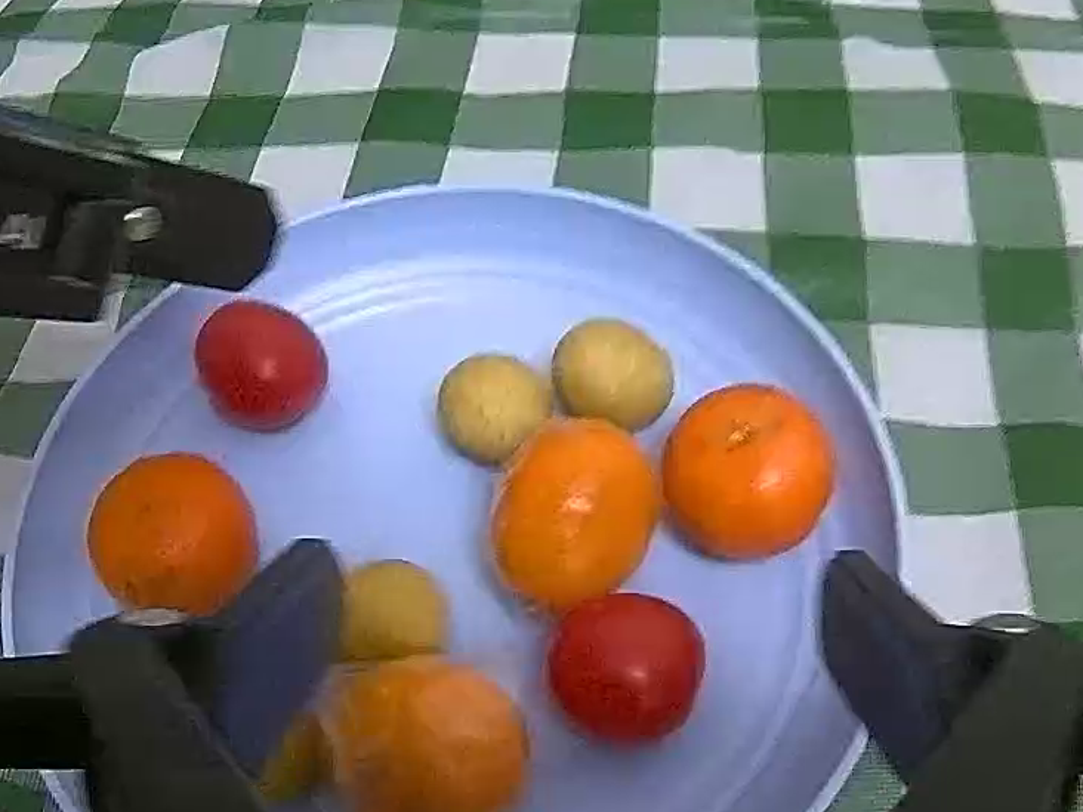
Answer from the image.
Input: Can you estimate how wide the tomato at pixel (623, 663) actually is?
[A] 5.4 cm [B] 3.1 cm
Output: [B]
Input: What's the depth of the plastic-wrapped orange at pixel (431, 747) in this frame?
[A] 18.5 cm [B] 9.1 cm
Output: [A]
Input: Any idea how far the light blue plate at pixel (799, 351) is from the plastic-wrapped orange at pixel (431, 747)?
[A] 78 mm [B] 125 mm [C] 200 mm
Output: [B]
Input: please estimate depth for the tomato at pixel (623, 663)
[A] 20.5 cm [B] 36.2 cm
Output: [A]
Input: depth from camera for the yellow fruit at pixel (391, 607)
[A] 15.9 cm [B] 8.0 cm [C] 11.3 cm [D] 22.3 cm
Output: [D]
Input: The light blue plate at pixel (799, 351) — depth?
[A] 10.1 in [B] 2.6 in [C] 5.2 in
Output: [A]
